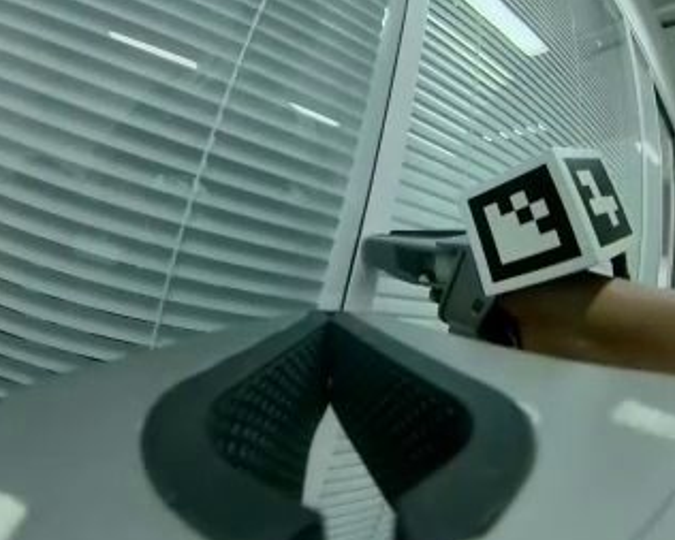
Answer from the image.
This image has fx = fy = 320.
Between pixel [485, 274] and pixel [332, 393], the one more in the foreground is pixel [332, 393].
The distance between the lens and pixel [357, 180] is 320 mm.
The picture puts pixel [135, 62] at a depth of 207 mm.
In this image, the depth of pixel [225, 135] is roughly 258 mm.
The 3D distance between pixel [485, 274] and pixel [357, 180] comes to 184 mm.
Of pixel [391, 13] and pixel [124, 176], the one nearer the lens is pixel [124, 176].
